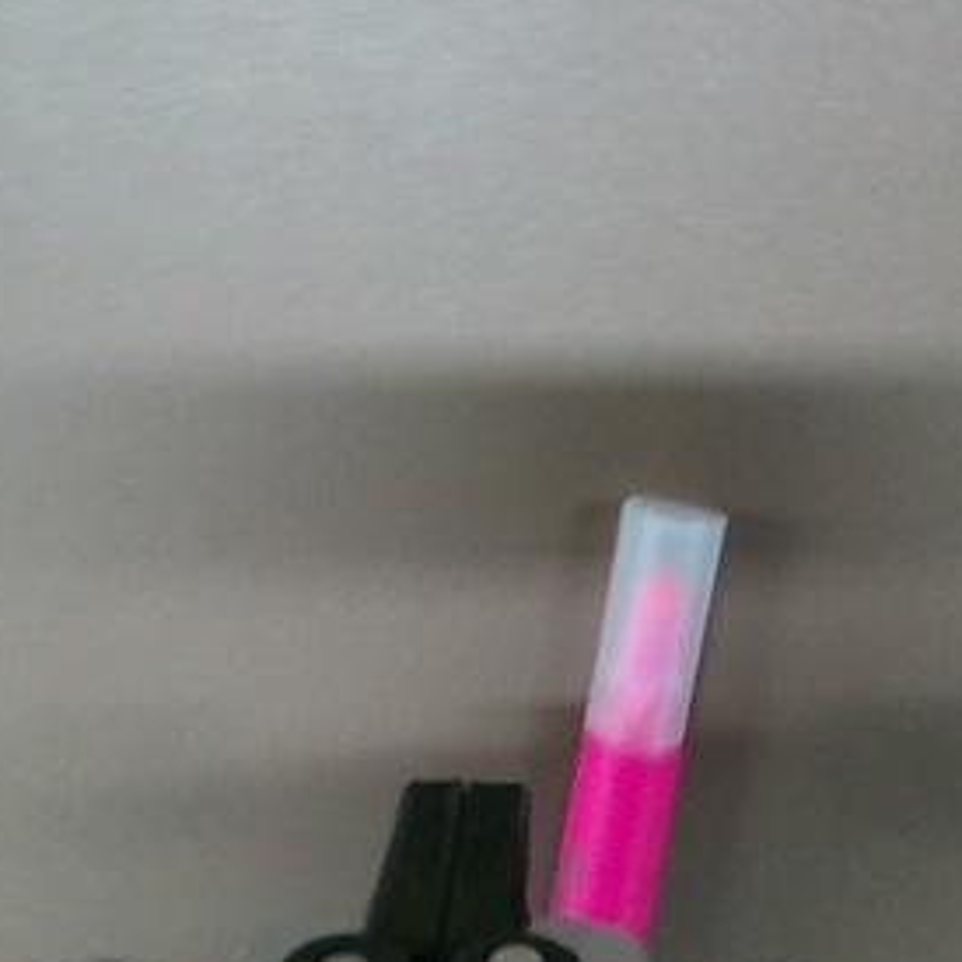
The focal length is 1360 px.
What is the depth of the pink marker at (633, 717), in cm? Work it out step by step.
Real span ≈ 1.5 cm
Edges: (587, 709), (686, 727)
Apparent span = √((686 - 587)² + (727 - 709)²) = 101 px
Distance from the camera = focal length × real span / apparent span = 1360 × 1.5 / 101 = 20.2 cm
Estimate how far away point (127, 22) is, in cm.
19.7
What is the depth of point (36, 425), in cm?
20.4
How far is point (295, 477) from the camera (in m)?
0.207
